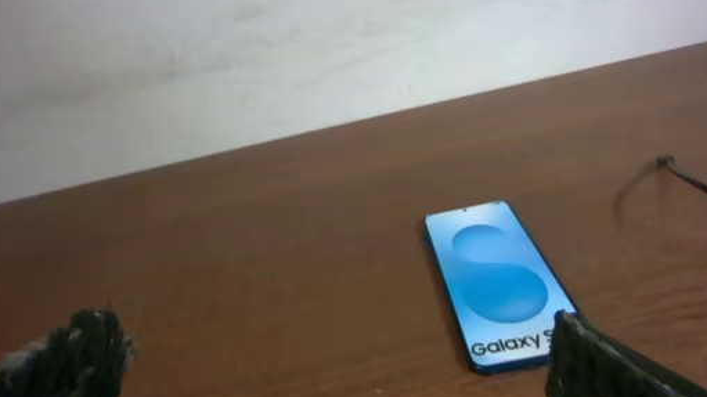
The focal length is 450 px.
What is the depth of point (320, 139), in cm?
60.3
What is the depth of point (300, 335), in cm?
32.1
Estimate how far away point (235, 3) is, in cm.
53.7
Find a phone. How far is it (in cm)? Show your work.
Pixel: (505, 291)
Edges: (449, 301), (549, 268)
Apparent size = √((549 − 449)² + (301 − 268)²) = 105 px
Physical size ≈ 7.5 cm
Distance = focal length × physical size / apparent size = 450 × 7.5 / 105 = 32.1 cm
